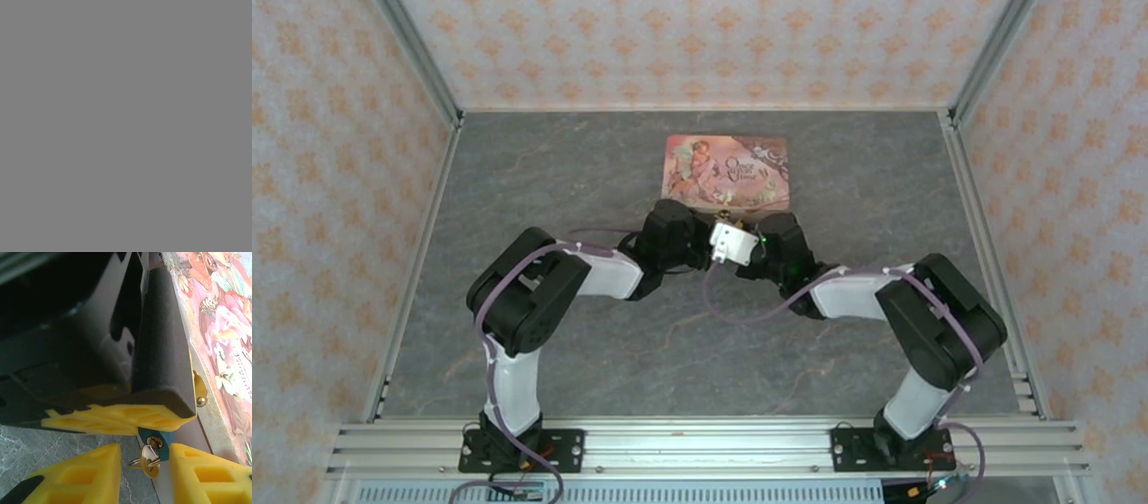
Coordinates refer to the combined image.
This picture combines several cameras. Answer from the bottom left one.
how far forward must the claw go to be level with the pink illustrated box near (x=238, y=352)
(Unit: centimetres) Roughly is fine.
8 cm
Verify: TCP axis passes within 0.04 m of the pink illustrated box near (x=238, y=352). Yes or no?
no
